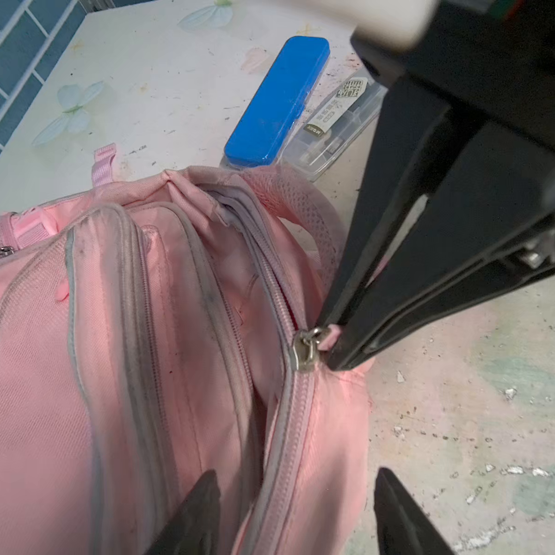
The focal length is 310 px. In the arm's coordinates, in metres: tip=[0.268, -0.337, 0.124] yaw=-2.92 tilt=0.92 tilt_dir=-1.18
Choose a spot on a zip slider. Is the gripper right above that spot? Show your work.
Zip slider: at (307, 338)
Where the gripper would land: (295, 482)
Gap right in the picture ≈ 0.007 m
Gap up in the picture ≈ 0.041 m
Picture right, in the arm's axes = (cos(yaw), sin(yaw)) = (cos(-2.92), sin(-2.92)) = (-0.976, -0.220)
Picture up, in the arm's axes = (-sin(yaw), cos(yaw)) = (0.220, -0.976)
Move = gap right × picture right + gap up × picture up = 0.007 × (-0.976, -0.220) + 0.041 × (0.220, -0.976) = (0.002, -0.042) m
Target = tip + move = (0.268, -0.337) + (0.002, -0.042) = (0.270, -0.379) m
Length of the move = √(0.002² + (-0.042)²) = 0.042 m
Lined up (within 0.02 m)? 0.042 ≥ 0.02, so no
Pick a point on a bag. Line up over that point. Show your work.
Bag: at (79, 365)
Where the gripper would land: (295, 482)
Gap right in the picture ≈ -0.122 m
Gap up in the picture ≈ 0.050 m
Picture right, in the arm's axes = (cos(yaw), sin(yaw)) = (cos(-2.92), sin(-2.92)) = (-0.976, -0.220)
Picture up, in the arm's axes = (-sin(yaw), cos(yaw)) = (0.220, -0.976)
Move = gap right × picture right + gap up × picture up = -0.122 × (-0.976, -0.220) + 0.050 × (0.220, -0.976) = (0.130, -0.022) m
Target = tip + move = (0.268, -0.337) + (0.130, -0.022) = (0.398, -0.359) m
Length of the move = √(0.130² + (-0.022)²) = 0.132 m
Lined up before moving (within 0.02 m)? 0.132 ≥ 0.02, so no
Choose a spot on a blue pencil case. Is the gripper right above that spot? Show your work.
Blue pencil case: at (274, 110)
Where the gripper would land: (295, 482)
Gap right in the picture ≈ -0.035 m
Gap up in the picture ≈ 0.291 m
Picture right, in the arm's axes = (cos(yaw), sin(yaw)) = (cos(-2.92), sin(-2.92)) = (-0.976, -0.220)
Picture up, in the arm's axes = (-sin(yaw), cos(yaw)) = (0.220, -0.976)
Move = gap right × picture right + gap up × picture up = -0.035 × (-0.976, -0.220) + 0.291 × (0.220, -0.976) = (0.098, -0.276) m
Target = tip + move = (0.268, -0.337) + (0.098, -0.276) = (0.366, -0.613) m
Length of the move = √(0.098² + (-0.276)²) = 0.293 m
Lined up (within 0.02 m)? 0.293 ≥ 0.02, so no
